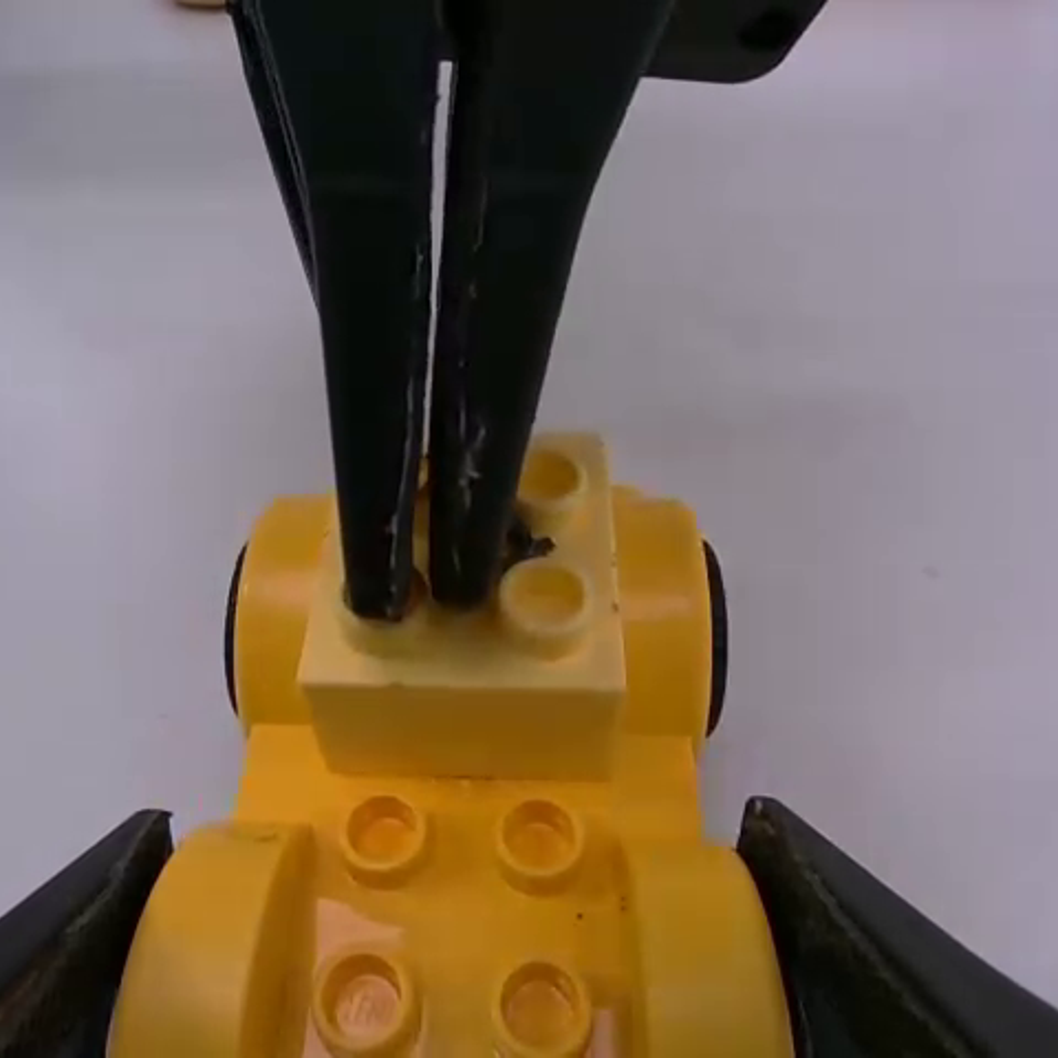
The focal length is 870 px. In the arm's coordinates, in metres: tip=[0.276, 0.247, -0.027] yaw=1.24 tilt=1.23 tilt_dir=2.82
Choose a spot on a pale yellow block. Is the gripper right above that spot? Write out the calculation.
Pale yellow block: pixel (466, 710)
Spot straight below the gripper: (458, 856)
Gap right in the image ≈ 0.001 m
Gap up in the image ≈ 0.006 m
Image right, in the arm's axes = (cos(yaw), sin(yaw)) = (cos(1.24), sin(1.24)) = (0.325, 0.946)
Image up, in the arm's axes = (-sin(yaw), cos(yaw)) = (-0.946, 0.325)
Move = gap right * image right + gap up * image up = 0.001 * (0.325, 0.946) + 0.006 * (-0.946, 0.325) = (-0.005, 0.003) m
Target = tip + move = (0.276, 0.247) + (-0.005, 0.003) = (0.271, 0.250) m
Distance to move = sqrt((-0.005)^2 + 0.003^2) = 0.006 m
Lined up (within 0.02 m)? 0.006 < 0.02, so yes
